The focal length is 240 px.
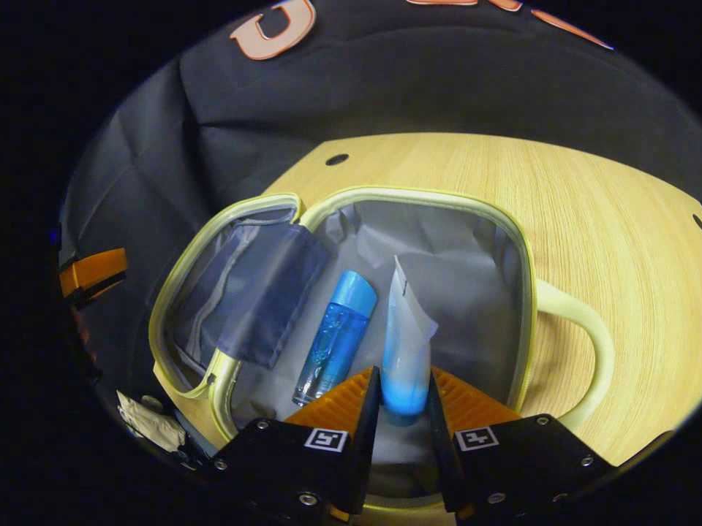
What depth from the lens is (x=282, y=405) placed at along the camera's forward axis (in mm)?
179

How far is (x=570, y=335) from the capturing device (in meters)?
0.132

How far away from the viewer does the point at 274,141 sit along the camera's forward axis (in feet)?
1.877

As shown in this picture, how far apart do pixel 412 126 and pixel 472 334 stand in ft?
1.557

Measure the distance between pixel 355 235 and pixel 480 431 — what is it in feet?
0.816

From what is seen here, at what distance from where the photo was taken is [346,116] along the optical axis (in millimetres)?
440

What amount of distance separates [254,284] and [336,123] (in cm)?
47.8

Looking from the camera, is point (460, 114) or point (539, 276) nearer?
point (539, 276)

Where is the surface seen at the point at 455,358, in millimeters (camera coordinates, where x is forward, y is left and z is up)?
(162, -82, -89)

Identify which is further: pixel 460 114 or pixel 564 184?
pixel 460 114

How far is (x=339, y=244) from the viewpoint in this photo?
0.270 metres

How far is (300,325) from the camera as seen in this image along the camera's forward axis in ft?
0.731

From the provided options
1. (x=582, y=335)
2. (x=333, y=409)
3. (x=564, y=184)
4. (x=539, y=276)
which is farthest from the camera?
(x=564, y=184)

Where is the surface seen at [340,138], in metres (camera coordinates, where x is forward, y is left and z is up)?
(0.528, 0.044, 0.360)

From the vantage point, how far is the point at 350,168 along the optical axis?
0.420m

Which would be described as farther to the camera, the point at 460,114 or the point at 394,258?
the point at 460,114

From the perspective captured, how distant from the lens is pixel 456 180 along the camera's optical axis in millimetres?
302

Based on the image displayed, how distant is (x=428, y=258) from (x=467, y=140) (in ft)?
1.076

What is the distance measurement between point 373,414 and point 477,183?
0.336m

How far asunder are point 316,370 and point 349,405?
0.080 meters

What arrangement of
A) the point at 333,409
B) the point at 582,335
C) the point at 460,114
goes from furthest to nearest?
1. the point at 460,114
2. the point at 582,335
3. the point at 333,409

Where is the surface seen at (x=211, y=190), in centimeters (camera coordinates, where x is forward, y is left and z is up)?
(71.2, 52.4, 29.4)

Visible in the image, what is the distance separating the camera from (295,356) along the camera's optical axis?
0.673 ft
